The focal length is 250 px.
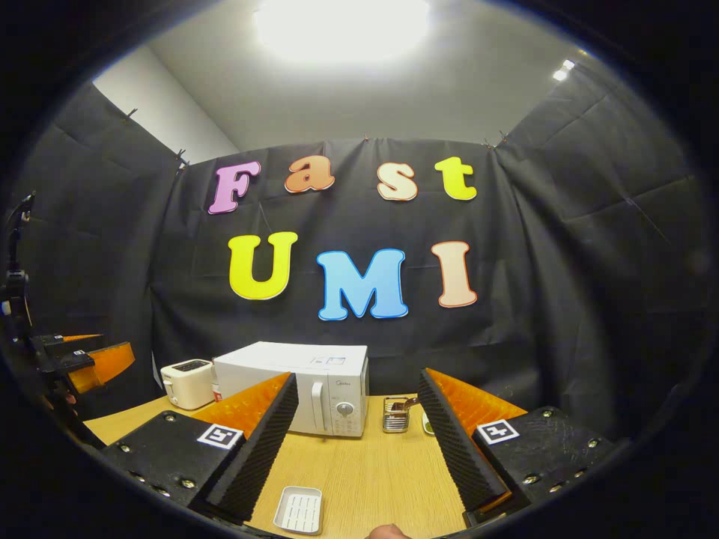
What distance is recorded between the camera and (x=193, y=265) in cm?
93.1

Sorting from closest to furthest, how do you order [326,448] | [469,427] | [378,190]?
1. [469,427]
2. [326,448]
3. [378,190]

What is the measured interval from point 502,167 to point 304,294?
1218 mm

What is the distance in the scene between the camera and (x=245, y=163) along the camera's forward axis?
3.516ft

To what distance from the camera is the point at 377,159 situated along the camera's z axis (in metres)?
1.084

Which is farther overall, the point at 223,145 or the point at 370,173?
the point at 223,145

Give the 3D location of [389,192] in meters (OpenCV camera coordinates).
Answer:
(0.135, -0.396, 1.031)

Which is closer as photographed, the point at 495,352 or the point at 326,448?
the point at 326,448

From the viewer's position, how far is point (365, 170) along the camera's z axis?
1.064 meters

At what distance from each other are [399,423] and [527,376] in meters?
0.660

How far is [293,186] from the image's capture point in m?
1.041

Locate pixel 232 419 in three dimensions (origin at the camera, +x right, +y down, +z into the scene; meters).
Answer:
(-0.058, 0.078, 0.078)

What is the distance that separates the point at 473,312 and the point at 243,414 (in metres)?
0.962

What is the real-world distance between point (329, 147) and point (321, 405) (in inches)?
50.08

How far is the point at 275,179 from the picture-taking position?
105.0 cm

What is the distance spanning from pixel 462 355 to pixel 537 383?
404mm

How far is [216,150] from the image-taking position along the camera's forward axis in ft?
6.499

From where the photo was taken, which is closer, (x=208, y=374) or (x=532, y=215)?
(x=208, y=374)

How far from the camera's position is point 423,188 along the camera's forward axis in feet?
3.387

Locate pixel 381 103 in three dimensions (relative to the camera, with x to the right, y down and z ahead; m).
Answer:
(0.221, -1.835, 1.802)

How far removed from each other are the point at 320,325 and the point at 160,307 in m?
0.834

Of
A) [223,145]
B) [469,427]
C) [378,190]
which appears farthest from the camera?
[223,145]

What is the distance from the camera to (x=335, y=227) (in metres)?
0.991
